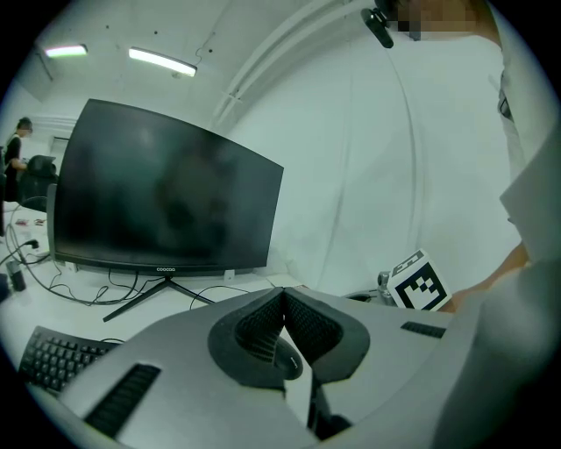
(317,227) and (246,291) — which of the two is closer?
(246,291)

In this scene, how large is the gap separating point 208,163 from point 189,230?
0.17 meters

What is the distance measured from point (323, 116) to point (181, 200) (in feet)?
2.97

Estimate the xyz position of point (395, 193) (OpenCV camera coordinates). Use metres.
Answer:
(0.411, -0.110, 0.386)

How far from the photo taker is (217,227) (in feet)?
1.08

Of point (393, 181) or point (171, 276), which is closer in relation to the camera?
point (171, 276)

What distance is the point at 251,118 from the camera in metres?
1.70

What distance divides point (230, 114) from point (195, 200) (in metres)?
2.92

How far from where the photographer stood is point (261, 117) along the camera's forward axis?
1.40 m

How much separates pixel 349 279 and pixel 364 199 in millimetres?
321

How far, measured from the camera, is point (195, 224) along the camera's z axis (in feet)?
0.95

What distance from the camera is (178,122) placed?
21.4cm

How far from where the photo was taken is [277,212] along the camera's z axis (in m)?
0.86

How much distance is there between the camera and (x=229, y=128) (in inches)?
98.19

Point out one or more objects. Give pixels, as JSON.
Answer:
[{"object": "person", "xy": [14, 148]}]

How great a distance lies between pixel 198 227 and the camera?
29.4cm

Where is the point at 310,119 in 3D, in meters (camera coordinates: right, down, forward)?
(0.197, -0.715, 0.761)

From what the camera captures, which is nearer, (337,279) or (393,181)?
(393,181)
